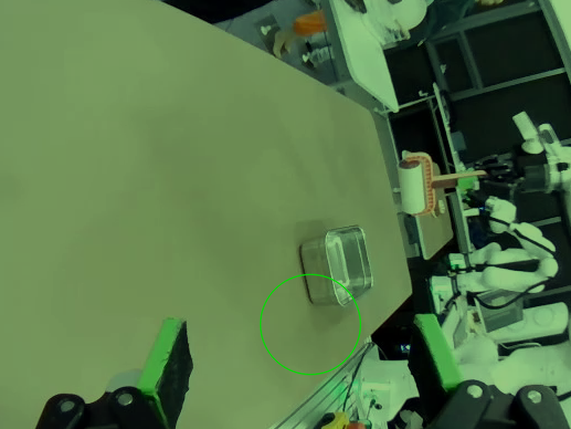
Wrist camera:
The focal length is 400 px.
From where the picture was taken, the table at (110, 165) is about 37.5cm away.
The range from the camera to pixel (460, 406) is 8.7cm.
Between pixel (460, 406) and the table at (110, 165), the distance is 37.6cm.
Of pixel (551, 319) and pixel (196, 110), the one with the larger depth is pixel (551, 319).
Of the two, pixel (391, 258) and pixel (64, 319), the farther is pixel (391, 258).
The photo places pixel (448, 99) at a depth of 417.9cm.
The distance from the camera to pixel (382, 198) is 110.8cm.
